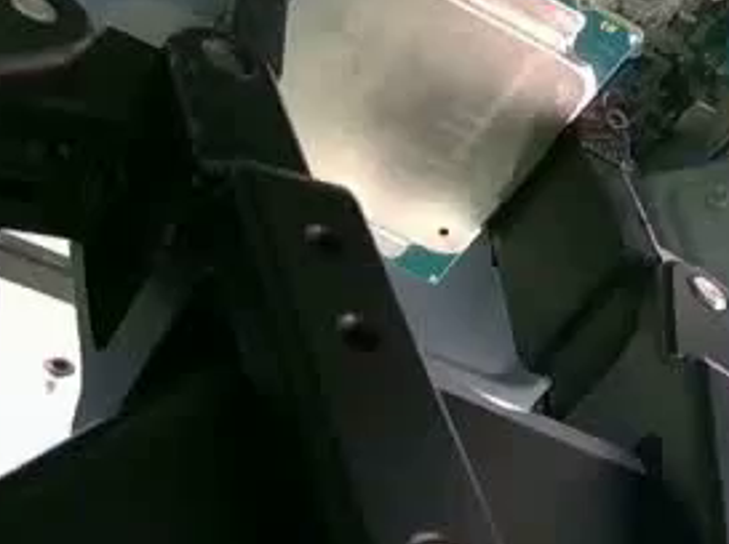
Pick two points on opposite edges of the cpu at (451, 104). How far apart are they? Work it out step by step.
Physical span ≈ 4.3 cm
Endpoints: (288, 13), (544, 157)
Span in the image = √((544 − 288)² + (157 − 13)²) = 294 px
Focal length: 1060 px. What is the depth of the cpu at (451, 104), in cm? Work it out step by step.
Depth = focal length × physical span / span in the image = 1060 × 4.3 / 294 = 15.5 cm
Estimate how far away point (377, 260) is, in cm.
9.0
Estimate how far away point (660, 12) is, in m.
0.350
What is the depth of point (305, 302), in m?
0.081
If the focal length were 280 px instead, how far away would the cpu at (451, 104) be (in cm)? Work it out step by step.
Depth = focal length × physical span / span in the image = 280 × 4.3 / 294 = 4.1 cm
